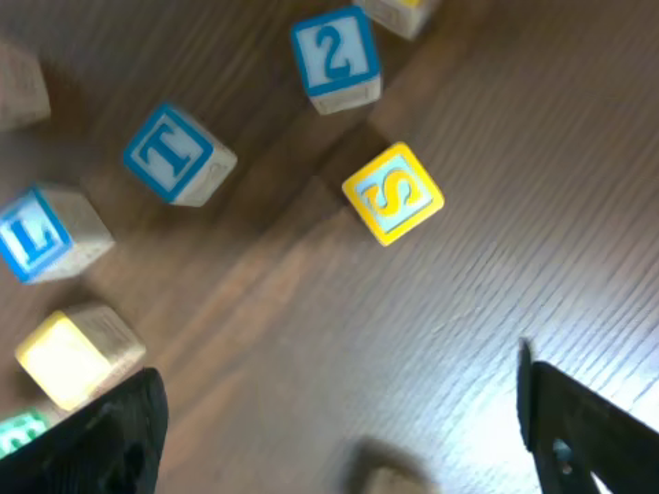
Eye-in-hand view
If you removed whichever of the white-faced cube located at [180, 159] or the yellow-faced cube located at [393, 192] is further left in the image, which would remain? the yellow-faced cube
Counting sideways only, which of the yellow-faced cube located at [393, 192] or the white-faced cube located at [180, 159] sits farther from the left side of the frame? the yellow-faced cube
